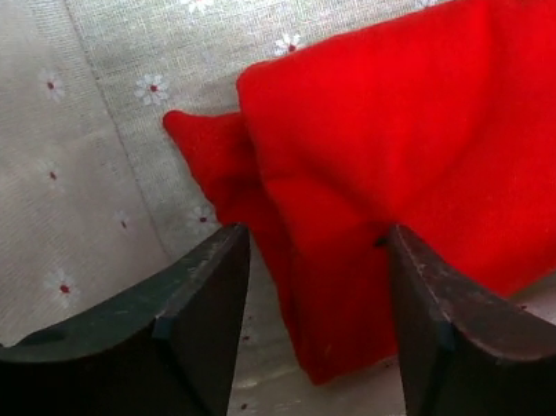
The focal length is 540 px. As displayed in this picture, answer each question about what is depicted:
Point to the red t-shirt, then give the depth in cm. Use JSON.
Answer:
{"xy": [529, 98], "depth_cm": 12.9}

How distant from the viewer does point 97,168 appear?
17.2cm

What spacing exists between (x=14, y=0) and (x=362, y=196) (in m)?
0.112

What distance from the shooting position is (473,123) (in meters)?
0.132

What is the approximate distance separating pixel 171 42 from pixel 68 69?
0.033 metres

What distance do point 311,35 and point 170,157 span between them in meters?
0.065

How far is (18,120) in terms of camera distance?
0.144m

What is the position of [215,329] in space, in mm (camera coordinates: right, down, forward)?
(-12, 25, 115)

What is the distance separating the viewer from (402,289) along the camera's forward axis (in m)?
0.117

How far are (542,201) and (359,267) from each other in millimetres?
51

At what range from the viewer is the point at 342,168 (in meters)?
0.135

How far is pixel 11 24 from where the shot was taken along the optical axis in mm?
151

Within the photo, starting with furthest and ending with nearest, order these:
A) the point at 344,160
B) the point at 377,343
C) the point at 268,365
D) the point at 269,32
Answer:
1. the point at 268,365
2. the point at 269,32
3. the point at 377,343
4. the point at 344,160

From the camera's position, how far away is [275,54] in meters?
0.179

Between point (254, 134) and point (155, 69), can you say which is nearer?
point (254, 134)

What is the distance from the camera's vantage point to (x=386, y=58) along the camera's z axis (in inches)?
5.19

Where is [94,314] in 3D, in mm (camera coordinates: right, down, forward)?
(-29, 17, 89)
